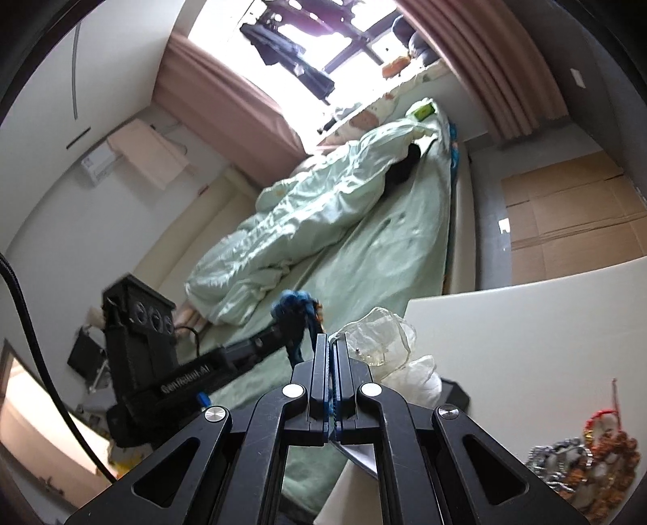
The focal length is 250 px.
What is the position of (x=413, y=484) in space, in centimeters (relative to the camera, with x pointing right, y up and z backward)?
(2.0, -4.7, -4.0)

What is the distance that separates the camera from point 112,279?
1.553 metres

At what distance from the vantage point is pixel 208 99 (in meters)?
1.556

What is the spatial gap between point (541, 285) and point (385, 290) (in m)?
0.269

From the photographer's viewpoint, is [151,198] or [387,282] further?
[151,198]

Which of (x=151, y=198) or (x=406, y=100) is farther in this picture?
(x=151, y=198)

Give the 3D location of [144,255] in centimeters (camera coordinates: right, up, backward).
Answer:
(-160.1, 19.6, -175.6)

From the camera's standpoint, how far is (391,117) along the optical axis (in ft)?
4.492

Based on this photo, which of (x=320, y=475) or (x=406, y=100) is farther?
(x=406, y=100)

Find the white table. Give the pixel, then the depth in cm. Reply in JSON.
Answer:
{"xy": [526, 335], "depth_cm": 19.9}

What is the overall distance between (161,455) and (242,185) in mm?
2635

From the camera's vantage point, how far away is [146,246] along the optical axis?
1777 mm

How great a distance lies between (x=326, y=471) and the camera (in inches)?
10.26

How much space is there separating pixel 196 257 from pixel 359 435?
2.284 meters

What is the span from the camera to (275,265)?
35.64 inches

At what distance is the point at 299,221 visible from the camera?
0.794 metres

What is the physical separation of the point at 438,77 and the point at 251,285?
1.545 m

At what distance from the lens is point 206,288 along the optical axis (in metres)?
1.213

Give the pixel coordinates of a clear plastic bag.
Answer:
(380,335)
